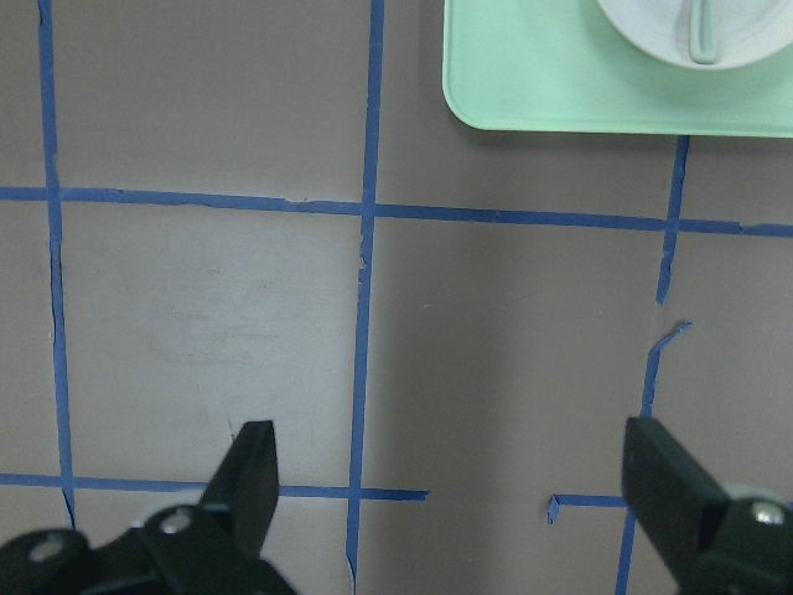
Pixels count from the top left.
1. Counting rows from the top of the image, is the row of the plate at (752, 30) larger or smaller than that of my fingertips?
The row number is smaller for the plate at (752, 30).
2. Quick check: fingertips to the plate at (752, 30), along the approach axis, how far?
Around 31 cm forward.
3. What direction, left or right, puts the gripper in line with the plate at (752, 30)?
Hmm, right.
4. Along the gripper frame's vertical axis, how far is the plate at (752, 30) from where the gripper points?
You'd move 17 cm up.
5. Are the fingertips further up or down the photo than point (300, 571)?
In the photo, the fingertips appear further up.
